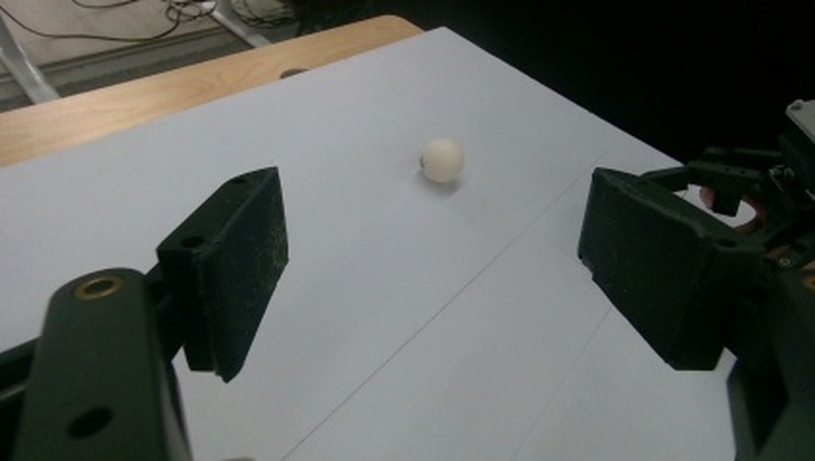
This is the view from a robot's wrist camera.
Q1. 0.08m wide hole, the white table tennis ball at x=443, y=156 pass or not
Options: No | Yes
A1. Yes

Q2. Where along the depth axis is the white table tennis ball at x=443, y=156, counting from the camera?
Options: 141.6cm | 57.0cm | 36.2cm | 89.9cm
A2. 36.2cm

